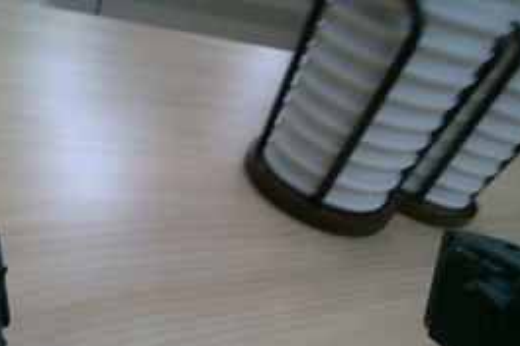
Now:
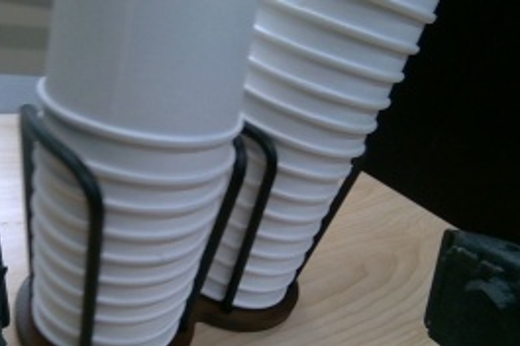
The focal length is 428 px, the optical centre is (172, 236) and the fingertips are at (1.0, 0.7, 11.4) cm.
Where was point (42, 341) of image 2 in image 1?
[278, 181]
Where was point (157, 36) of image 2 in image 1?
out of view
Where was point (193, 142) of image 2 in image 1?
out of view
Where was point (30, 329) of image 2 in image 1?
[266, 172]
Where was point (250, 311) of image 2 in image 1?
[436, 207]
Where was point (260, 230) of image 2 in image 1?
[480, 124]
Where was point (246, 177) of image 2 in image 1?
[493, 69]
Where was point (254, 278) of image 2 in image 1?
[455, 173]
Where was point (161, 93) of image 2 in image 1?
out of view
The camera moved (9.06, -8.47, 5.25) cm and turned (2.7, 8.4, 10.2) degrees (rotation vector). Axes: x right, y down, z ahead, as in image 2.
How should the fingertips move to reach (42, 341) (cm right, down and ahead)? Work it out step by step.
Same point in image 1: (278, 181)
Lens distortion: small
With the camera's turn undone = (278, 181) rotated by (-2.7, -8.4, -10.2) degrees = (204, 190)
Shift in x = 204 − 42 = 162 px
Pixels from centre = 204 − 172 = 32 px
Depth = (focal length × move right − pixels from centre × move ahead) / shift = (428 × 9.06 − 32 × 5.25) / 162 = (3877.68 − 168) / 162 = 3709.68 / 162 = 22.9 cm
Right of the camera = (x − centre x) × depth / focal length = (42 − 172) × 22.9 / 428 = -7.0 cm
Down from the camera = (y − centre y) × depth / focal length = (341 − 236) × 22.9 / 428 = 5.6 cm
Offset = (right, down, depth) − fingertips = (-7.0, 5.6, 22.9) − (1.0, 0.7, 11.4) = (-8.0, 4.9, 11.5) cm
Would closing now pinch that exact spot? no
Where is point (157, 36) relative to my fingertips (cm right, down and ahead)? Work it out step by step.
Same point in image 1: out of view, so can't triangulate
Estimated depth ≈ 13.6 cm
Right of the camera = (x − centre x) × depth / focal length = (157 − 172) × 13.6 / 428 = -0.5 cm
Down from the camera = (y − centre y) × depth / focal length = (36 − 236) × 13.6 / 428 = -6.4 cm
Offset = (right, down, depth) − fingertips = (-0.5, -6.4, 13.6) − (1.0, 0.7, 11.4) = (-1.5, -7.1, 2.2) cm
Would closing now pinch that exact spot? no
